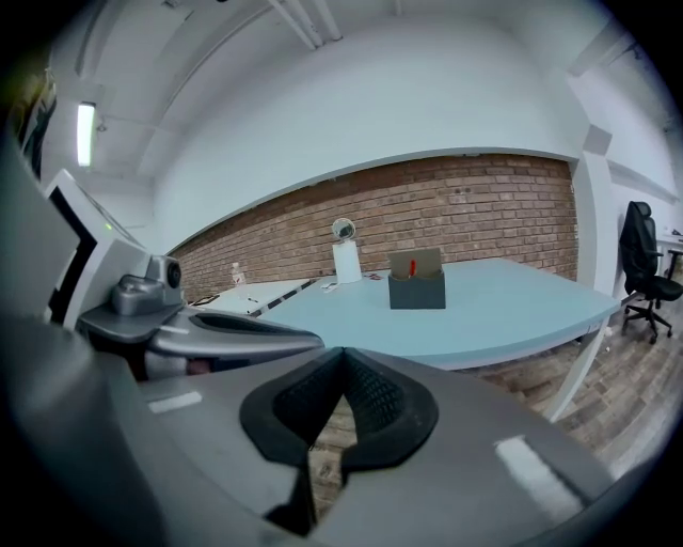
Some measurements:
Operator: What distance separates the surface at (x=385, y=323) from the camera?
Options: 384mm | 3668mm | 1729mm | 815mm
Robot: 384mm
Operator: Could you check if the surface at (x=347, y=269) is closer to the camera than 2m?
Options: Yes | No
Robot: Yes
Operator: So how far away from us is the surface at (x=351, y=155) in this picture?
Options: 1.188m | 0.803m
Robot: 0.803m
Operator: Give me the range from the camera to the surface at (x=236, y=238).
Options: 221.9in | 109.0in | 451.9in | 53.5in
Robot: 53.5in
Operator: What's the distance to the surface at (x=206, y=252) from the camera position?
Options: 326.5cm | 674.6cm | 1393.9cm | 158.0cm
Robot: 158.0cm
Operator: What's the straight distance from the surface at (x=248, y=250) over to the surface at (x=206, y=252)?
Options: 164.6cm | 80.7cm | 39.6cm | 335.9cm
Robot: 80.7cm
